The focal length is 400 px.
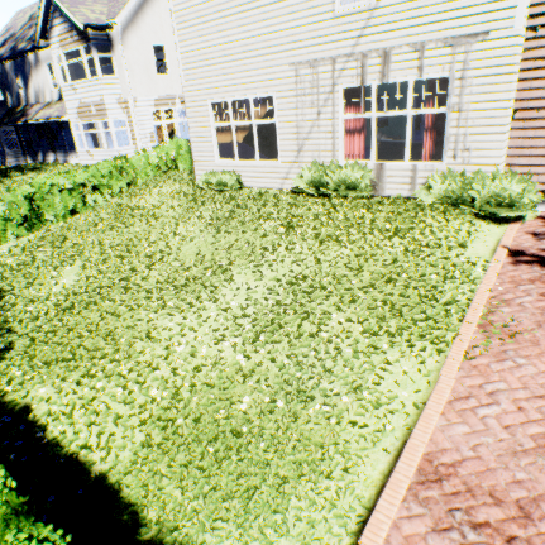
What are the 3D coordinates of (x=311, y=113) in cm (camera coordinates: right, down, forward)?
(109, -450, 1181)

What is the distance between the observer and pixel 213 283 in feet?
28.2

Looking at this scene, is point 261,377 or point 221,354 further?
point 221,354

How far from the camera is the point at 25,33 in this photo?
28.4 metres

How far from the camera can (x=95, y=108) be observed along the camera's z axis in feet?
72.1

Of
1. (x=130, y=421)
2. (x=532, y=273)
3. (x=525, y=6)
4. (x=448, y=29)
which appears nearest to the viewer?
(x=130, y=421)

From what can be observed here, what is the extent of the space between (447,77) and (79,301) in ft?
32.4

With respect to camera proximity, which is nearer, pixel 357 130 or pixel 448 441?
pixel 448 441

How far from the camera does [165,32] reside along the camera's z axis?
22876 millimetres

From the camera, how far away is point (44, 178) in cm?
1425

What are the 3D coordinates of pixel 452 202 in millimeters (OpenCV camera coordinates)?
(4167, -1590, 9661)

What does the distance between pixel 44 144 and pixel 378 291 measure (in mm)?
30069

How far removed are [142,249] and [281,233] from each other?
3.92 metres

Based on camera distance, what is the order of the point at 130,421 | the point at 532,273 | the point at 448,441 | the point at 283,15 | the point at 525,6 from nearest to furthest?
1. the point at 448,441
2. the point at 130,421
3. the point at 532,273
4. the point at 525,6
5. the point at 283,15

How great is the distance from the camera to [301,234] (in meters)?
9.63

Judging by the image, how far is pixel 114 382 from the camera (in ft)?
20.6

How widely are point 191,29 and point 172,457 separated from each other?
43.6 feet

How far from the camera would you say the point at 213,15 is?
12697 millimetres

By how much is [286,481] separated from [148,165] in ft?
51.2

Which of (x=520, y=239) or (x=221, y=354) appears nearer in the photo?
(x=221, y=354)

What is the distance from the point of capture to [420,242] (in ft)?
28.0

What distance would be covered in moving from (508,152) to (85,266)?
10774 mm

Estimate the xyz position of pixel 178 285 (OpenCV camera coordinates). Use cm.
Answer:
(-204, 30, 869)
